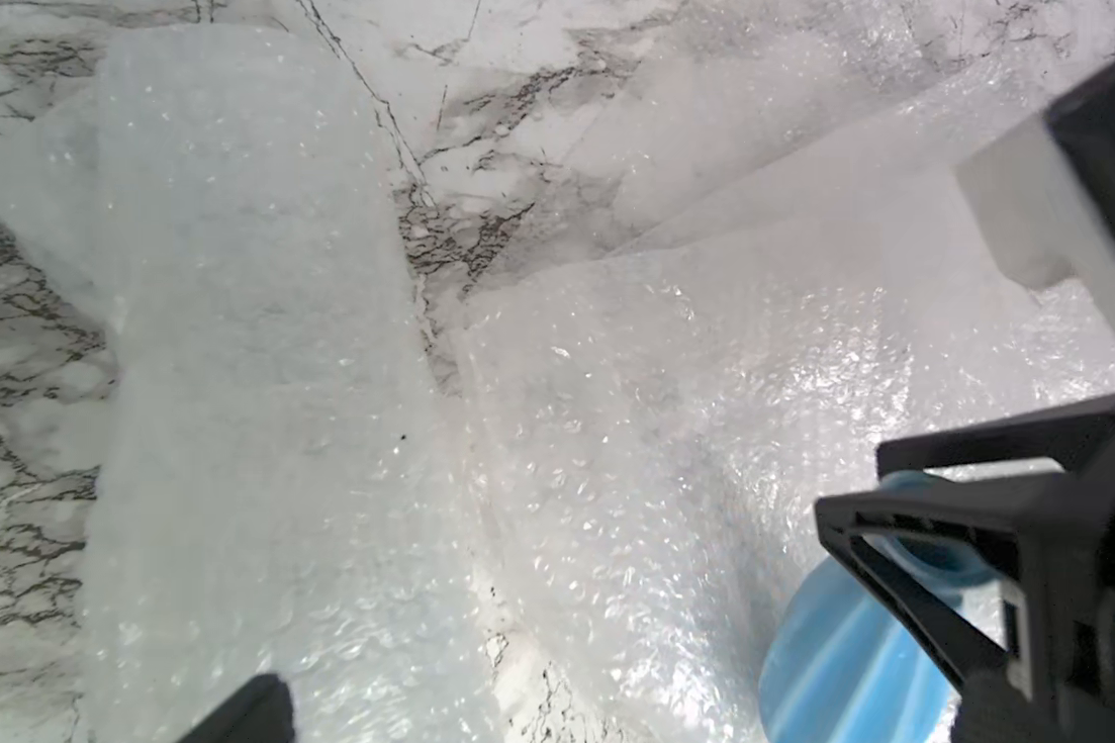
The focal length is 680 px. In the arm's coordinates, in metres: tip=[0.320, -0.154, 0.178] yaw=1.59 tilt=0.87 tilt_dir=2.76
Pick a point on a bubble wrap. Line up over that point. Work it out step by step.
Bubble wrap: pixel (271, 549)
Going straight down, the gripper lands at: (464, 636)
Offset right in the image ~ -0.048 m
Offset up in the image ~ 0.021 m
Image right, in the arm's axes = (cos(yaw), sin(yaw)) = (cos(1.59), sin(1.59)) = (-0.019, 1.000)
Image up, in the arm's axes = (-sin(yaw), cos(yaw)) = (-1.000, -0.019)
Move = offset right * image right + offset up * image up = -0.048 * (-0.019, 1.000) + 0.021 * (-1.000, -0.019) = (-0.020, -0.048) m
New position = tip + move = (0.320, -0.154) + (-0.020, -0.048) = (0.300, -0.202) m
Distance to move = sqrt((-0.020)**2 + (-0.048)**2) = 0.052 m
Lined up before moving (within 0.02 m)? 0.052 >= 0.02, so no
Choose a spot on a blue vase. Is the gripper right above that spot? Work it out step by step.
Blue vase: pixel (850, 683)
Going straight down, the gripper lands at: (464, 636)
Offset right in the image ~ 0.123 m
Offset up in the image ~ -0.017 m
Image right, in the arm's axes = (cos(yaw), sin(yaw)) = (cos(1.59), sin(1.59)) = (-0.019, 1.000)
Image up, in the arm's axes = (-sin(yaw), cos(yaw)) = (-1.000, -0.019)
Move = offset right * image right + offset up * image up = 0.123 * (-0.019, 1.000) + (-0.017) * (-1.000, -0.019) = (0.015, 0.123) m
New position = tip + move = (0.320, -0.154) + (0.015, 0.123) = (0.335, -0.031) m
Distance to move = sqrt(0.015**2 + 0.123**2) = 0.124 m
Lined up (within 0.02 m)? 0.124 >= 0.02, so no
